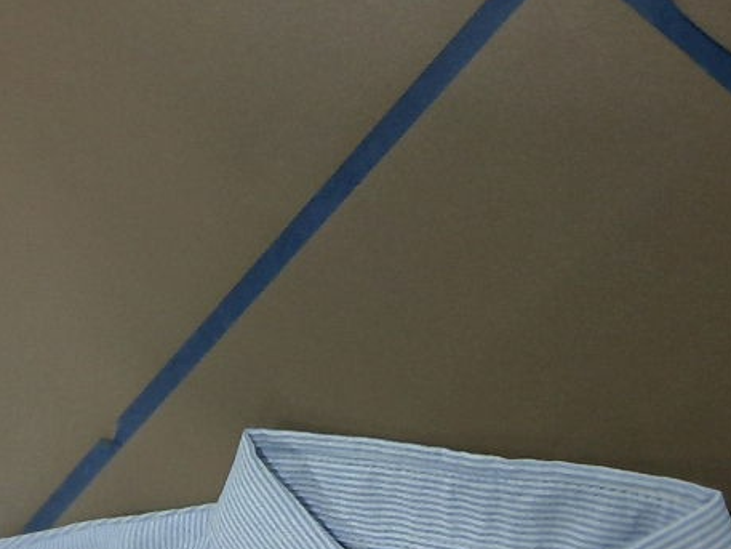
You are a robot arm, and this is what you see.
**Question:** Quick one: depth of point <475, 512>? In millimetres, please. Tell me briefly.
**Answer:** Along the camera's viewing axis, point <475, 512> is 252 mm out.

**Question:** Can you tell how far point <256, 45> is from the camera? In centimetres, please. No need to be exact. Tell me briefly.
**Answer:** From the viewpoint of this photo, point <256, 45> is 28 cm away.

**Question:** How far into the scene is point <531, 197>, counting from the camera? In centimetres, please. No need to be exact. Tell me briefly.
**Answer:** In this image, the depth of point <531, 197> is roughly 24 cm.

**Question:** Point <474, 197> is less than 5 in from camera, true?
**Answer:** No.

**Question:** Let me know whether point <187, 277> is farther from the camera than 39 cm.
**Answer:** No.

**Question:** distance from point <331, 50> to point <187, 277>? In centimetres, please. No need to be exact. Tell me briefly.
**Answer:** The distance from point <331, 50> to point <187, 277> is 11 cm.

